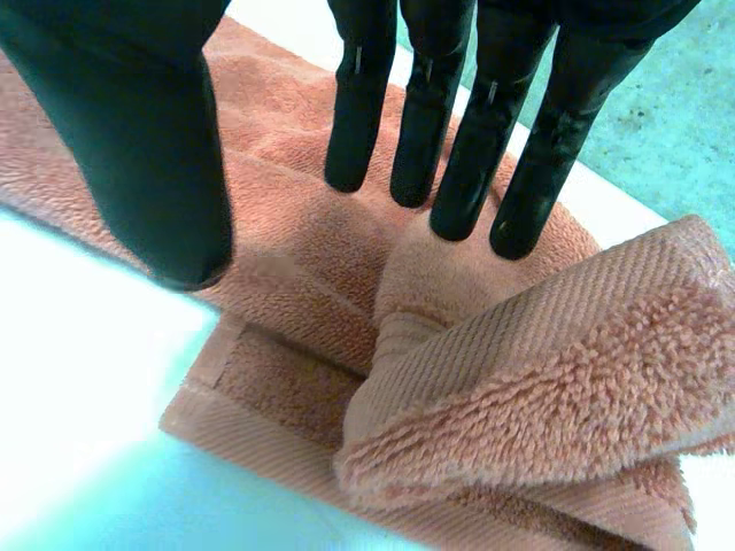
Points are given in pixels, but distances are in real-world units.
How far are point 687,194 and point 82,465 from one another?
598 mm

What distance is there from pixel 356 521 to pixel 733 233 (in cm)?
55.4

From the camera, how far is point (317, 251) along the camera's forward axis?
0.182 m

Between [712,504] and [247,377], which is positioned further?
[712,504]

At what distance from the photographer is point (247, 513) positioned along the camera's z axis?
121 millimetres

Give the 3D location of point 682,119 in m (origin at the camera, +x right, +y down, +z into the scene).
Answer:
(0.345, -0.164, 0.484)

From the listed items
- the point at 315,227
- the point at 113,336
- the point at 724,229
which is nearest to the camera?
the point at 113,336

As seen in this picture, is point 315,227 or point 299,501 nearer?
point 299,501

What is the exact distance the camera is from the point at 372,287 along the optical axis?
0.182m

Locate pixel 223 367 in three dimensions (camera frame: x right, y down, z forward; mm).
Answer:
(-45, 31, 145)

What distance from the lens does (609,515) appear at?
0.122 meters

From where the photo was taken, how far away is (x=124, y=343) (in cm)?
14.1

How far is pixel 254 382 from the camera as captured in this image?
0.475 feet

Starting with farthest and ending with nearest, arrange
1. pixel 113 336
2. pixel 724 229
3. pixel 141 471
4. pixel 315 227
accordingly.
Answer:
pixel 724 229
pixel 315 227
pixel 113 336
pixel 141 471

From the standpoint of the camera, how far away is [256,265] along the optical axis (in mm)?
169

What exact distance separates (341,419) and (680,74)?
21.12 inches

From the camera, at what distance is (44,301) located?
0.141 meters

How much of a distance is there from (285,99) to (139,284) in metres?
0.165

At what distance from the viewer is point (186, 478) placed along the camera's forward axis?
0.121 meters

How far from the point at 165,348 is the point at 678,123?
1.843 feet

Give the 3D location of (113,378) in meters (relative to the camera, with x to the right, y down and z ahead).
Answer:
(-0.074, 0.031, 0.132)

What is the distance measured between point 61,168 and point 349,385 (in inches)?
5.37
